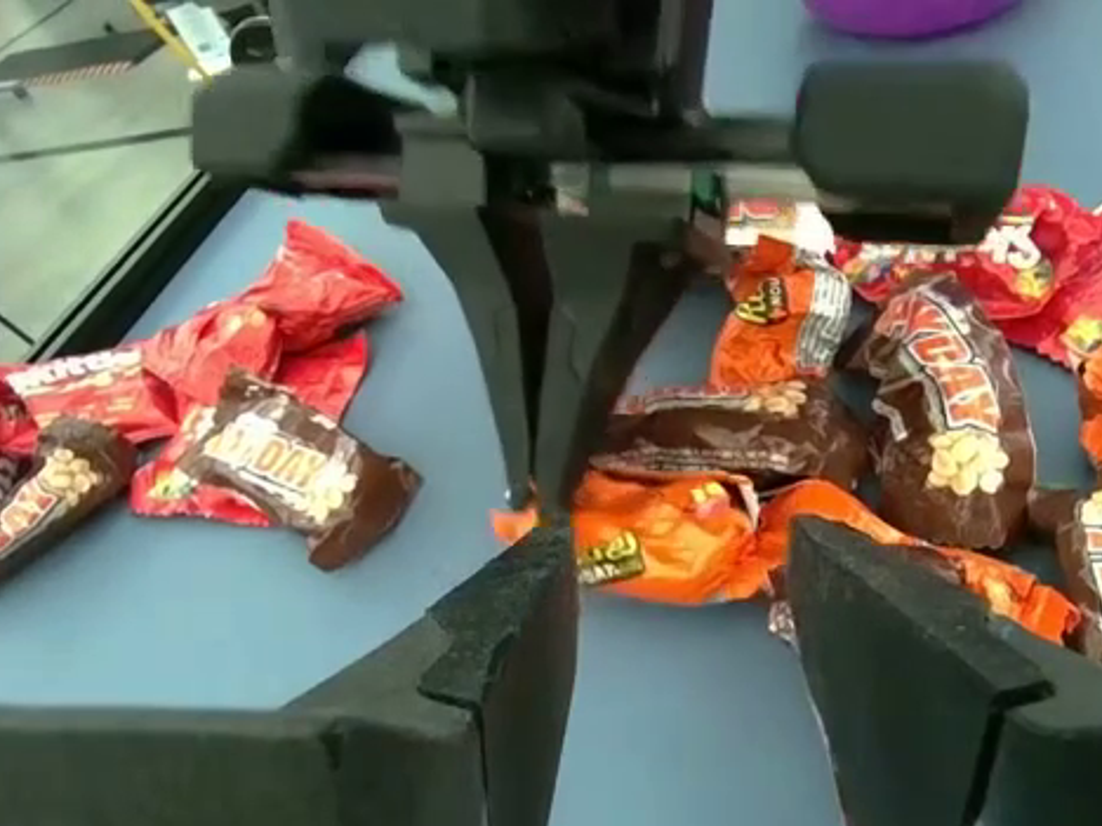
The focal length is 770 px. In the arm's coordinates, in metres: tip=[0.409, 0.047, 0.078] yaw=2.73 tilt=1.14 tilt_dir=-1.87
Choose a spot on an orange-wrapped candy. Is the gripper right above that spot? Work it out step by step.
Orange-wrapped candy: at (662, 528)
Where the gripper would land: (748, 770)
Gap right in the image ≈ -0.012 m
Gap up in the image ≈ 0.047 m
Image right, in the arm's axes = (cos(yaw), sin(yaw)) = (cos(2.73), sin(2.73)) = (-0.916, 0.400)
Image up, in the arm's axes = (-sin(yaw), cos(yaw)) = (-0.400, -0.916)
Move = gap right * image right + gap up * image up = -0.012 * (-0.916, 0.400) + 0.047 * (-0.400, -0.916) = (-0.008, -0.048) m
Target = tip + move = (0.409, 0.047) + (-0.008, -0.048) = (0.401, -0.001) m
Distance to move = sqrt((-0.008)^2 + (-0.048)^2) = 0.049 m
Lined up (within 0.02 m)? 0.049 >= 0.02, so no
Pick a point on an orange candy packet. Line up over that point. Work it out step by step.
Orange candy packet: at (792, 297)
Where the gripper would land: (748, 770)
Gap right in the image ≈ 0.031 m
Gap up in the image ≈ 0.124 m
Image right, in the arm's axes = (cos(yaw), sin(yaw)) = (cos(2.73), sin(2.73)) = (-0.916, 0.400)
Image up, in the arm's axes = (-sin(yaw), cos(yaw)) = (-0.400, -0.916)
Move = gap right * image right + gap up * image up = 0.031 * (-0.916, 0.400) + 0.124 * (-0.400, -0.916) = (-0.078, -0.101) m
Target = tip + move = (0.409, 0.047) + (-0.078, -0.101) = (0.331, -0.054) m
Distance to move = sqrt((-0.078)^2 + (-0.101)^2) = 0.128 m
Lined up before the move (within 0.02 m)? 0.128 >= 0.02, so no
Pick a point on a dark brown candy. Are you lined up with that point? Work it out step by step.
Dark brown candy: at (274, 450)
Where the gripper would land: (748, 770)
Gap right in the image ≈ -0.136 m
Gap up in the image ≈ 0.102 m
Image right, in the arm's axes = (cos(yaw), sin(yaw)) = (cos(2.73), sin(2.73)) = (-0.916, 0.400)
Image up, in the arm's axes = (-sin(yaw), cos(yaw)) = (-0.400, -0.916)
Move = gap right * image right + gap up * image up = -0.136 * (-0.916, 0.400) + 0.102 * (-0.400, -0.916) = (0.084, -0.148) m
Target = tip + move = (0.409, 0.047) + (0.084, -0.148) = (0.493, -0.101) m
Distance to move = sqrt(0.084^2 + (-0.148)^2) = 0.170 m
Lined up (within 0.02 m)? 0.170 >= 0.02, so no
